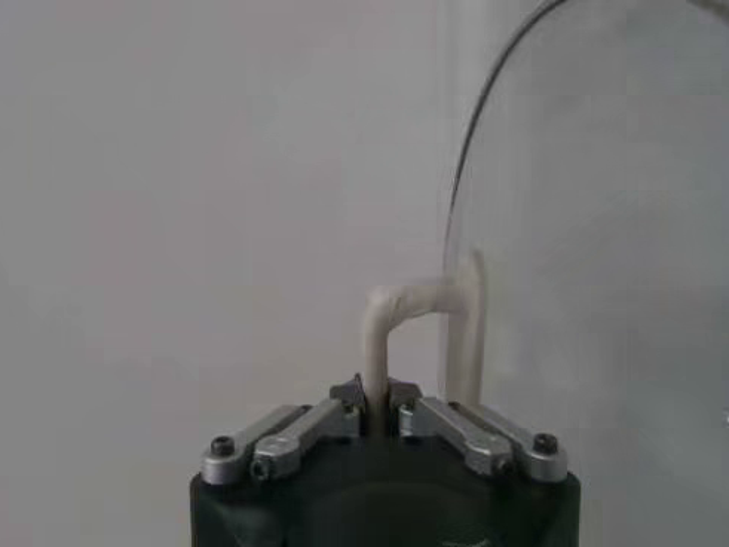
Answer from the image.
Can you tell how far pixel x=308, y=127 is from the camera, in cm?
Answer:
50.4 centimeters
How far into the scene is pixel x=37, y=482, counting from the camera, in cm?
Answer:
53.8 centimeters
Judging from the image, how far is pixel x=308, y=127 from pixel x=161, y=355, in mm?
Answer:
293 millimeters
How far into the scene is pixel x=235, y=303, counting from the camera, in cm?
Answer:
51.9 centimeters
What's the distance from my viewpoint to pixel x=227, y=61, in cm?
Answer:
49.2 centimeters
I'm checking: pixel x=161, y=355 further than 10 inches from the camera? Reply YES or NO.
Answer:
YES
